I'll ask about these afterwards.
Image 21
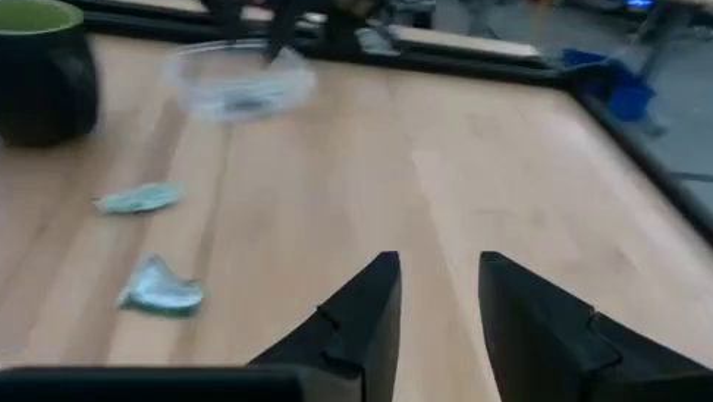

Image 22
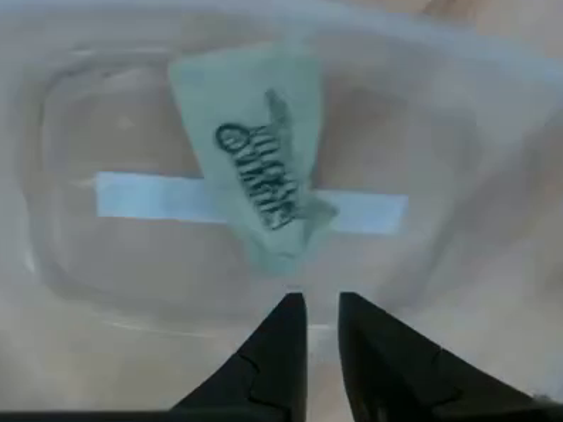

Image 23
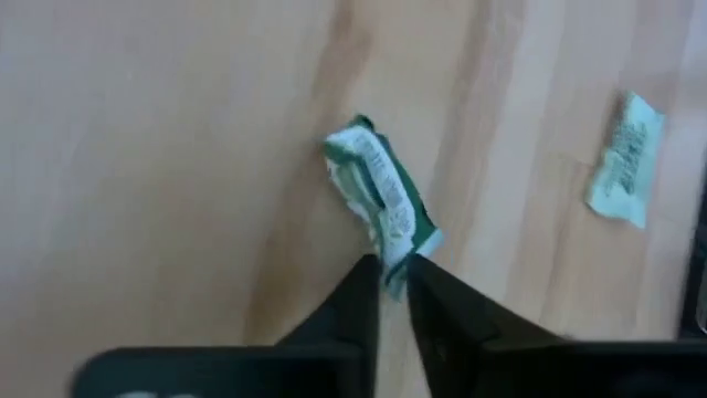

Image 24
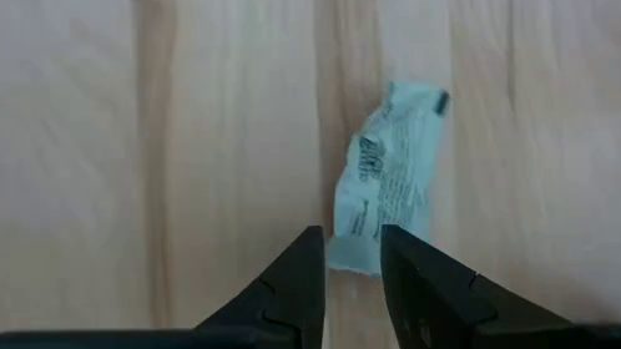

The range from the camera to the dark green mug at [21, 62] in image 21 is 37.5 centimetres.
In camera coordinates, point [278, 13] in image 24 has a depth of 11.0 centimetres.
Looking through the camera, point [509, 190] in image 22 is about 13.5 centimetres away.
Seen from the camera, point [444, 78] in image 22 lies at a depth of 11.8 centimetres.
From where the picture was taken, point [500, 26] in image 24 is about 13.5 centimetres away.
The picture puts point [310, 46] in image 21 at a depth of 66.5 centimetres.
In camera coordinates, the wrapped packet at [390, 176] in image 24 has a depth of 11.4 centimetres.
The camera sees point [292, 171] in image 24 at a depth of 11.2 centimetres.
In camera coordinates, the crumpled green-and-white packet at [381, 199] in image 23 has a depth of 9.6 centimetres.
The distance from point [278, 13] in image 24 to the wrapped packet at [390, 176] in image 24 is 5.5 centimetres.
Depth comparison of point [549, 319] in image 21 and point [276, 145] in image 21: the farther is point [276, 145] in image 21.
